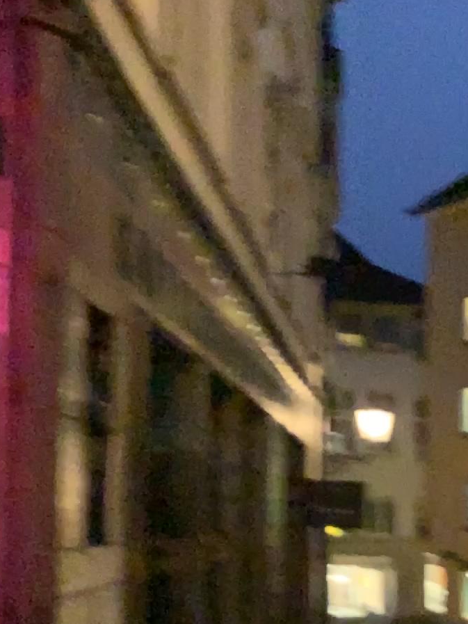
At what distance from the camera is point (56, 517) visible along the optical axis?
13.2 feet

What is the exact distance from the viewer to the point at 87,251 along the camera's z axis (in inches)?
170

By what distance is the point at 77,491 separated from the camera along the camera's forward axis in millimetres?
4078

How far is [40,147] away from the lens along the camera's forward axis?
428cm
